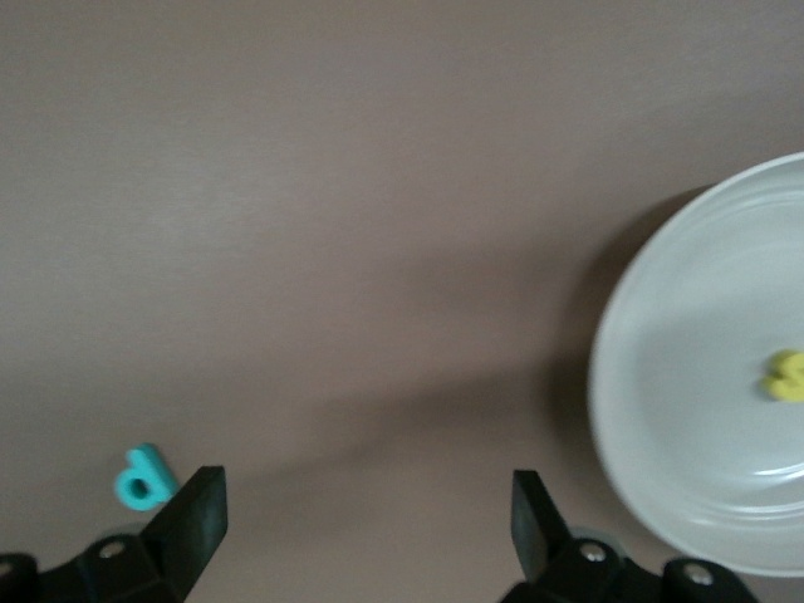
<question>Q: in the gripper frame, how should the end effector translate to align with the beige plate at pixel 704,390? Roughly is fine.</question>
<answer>That's 0.16 meters right and 0.01 meters up.</answer>
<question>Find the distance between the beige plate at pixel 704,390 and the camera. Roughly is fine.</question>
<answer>I'd say 0.24 meters.</answer>
